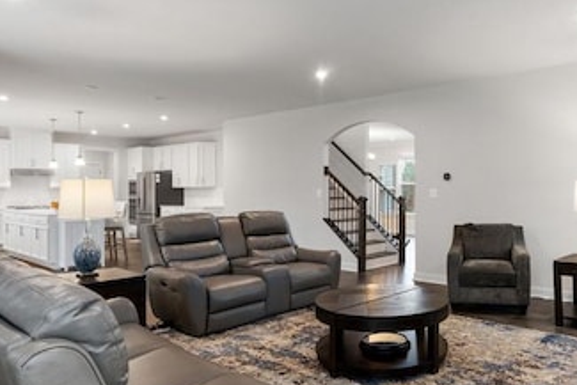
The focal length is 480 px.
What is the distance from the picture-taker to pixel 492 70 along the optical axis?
4878 millimetres

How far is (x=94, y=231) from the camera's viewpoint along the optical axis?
27.3 ft

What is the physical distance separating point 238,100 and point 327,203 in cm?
198

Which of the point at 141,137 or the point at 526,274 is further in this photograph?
the point at 141,137

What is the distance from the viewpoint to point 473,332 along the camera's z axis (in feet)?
12.1

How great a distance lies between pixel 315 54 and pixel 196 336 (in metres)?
2.74

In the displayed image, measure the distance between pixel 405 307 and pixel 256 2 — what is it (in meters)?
2.38

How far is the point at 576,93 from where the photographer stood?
4.44 meters

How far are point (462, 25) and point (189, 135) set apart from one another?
8.56 meters

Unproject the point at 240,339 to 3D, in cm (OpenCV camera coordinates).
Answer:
(-33, 117, 398)

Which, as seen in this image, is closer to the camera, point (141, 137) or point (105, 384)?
point (105, 384)

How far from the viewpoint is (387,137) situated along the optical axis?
35.6 feet

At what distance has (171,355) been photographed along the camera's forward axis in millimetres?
2424

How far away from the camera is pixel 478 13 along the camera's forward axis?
11.1 ft

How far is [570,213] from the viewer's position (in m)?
4.51

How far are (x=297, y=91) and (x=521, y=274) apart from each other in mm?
3715

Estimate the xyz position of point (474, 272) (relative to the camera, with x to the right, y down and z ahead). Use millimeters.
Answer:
(1805, 775, 4343)

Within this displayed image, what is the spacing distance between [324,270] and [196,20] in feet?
8.35

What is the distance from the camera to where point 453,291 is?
14.7 ft

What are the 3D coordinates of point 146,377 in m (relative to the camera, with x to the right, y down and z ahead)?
(-0.56, 0.77, 2.20)

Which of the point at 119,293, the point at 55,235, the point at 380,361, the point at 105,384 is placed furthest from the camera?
the point at 55,235

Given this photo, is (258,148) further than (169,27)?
Yes

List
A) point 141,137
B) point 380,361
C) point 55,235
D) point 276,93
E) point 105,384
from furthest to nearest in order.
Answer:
point 141,137, point 55,235, point 276,93, point 380,361, point 105,384
